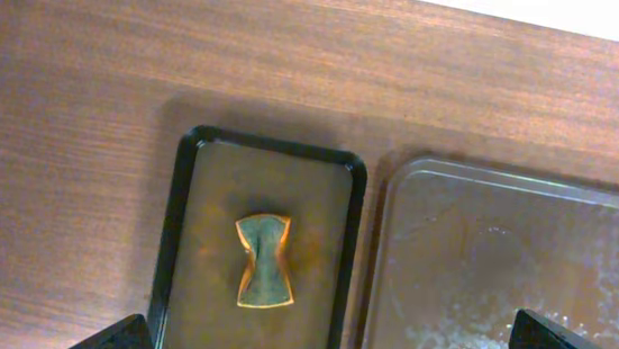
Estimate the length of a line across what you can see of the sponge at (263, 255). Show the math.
Actual size ~ 9.4 cm
Edge pixels: (263, 214), (265, 307)
Apparent size = sqrt((265 - 263)**2 + (307 - 214)**2) = 93 px
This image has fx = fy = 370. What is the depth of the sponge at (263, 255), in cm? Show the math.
Depth = focal length * actual size / apparent size = 370 * 9.4 / 93 = 37.4 cm
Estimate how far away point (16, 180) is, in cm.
37.0
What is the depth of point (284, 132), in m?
0.404
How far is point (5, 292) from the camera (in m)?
0.364
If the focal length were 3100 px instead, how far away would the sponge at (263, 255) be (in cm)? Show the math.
Depth = focal length * actual size / apparent size = 3100 * 9.4 / 93 = 313.3 cm
